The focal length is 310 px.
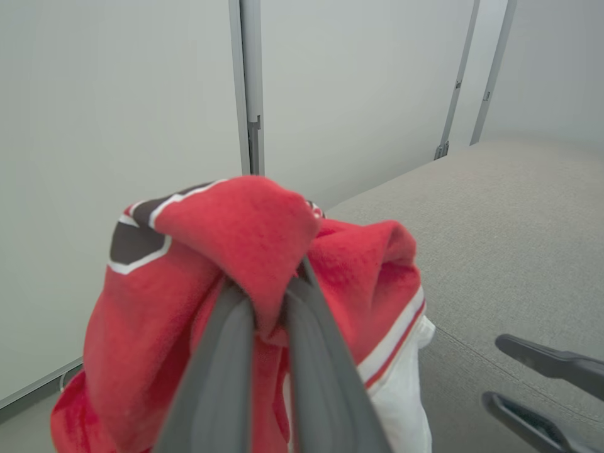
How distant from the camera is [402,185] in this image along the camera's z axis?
2.454 ft

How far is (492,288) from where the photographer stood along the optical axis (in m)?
0.44

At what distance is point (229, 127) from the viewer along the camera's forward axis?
2.255ft

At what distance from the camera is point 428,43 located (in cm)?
109.6

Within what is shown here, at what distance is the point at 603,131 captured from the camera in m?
1.04

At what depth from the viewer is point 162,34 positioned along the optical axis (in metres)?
0.51

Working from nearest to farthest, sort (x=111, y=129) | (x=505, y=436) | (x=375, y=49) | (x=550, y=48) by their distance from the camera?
1. (x=505, y=436)
2. (x=111, y=129)
3. (x=375, y=49)
4. (x=550, y=48)

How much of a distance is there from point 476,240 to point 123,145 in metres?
0.64

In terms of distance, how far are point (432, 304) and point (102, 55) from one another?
63.6 centimetres

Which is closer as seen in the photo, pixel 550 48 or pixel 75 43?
pixel 75 43

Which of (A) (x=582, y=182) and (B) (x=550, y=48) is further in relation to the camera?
(B) (x=550, y=48)

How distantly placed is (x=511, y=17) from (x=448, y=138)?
0.53 metres

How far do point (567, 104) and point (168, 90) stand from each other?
1313 millimetres

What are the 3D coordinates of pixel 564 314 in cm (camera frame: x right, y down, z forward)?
(33.2, 11.2, 40.6)

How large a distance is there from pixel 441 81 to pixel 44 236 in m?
1.43

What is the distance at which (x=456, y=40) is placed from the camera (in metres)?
1.23

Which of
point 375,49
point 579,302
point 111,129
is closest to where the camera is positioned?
point 579,302

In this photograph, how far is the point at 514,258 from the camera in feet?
1.61

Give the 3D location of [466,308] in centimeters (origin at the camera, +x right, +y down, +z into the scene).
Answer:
(21.7, 10.9, 42.3)

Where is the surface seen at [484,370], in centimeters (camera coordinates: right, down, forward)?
(21.6, 17.0, 37.8)

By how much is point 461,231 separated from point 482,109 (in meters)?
1.07

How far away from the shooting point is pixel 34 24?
1.255ft

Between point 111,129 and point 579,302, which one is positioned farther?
point 111,129
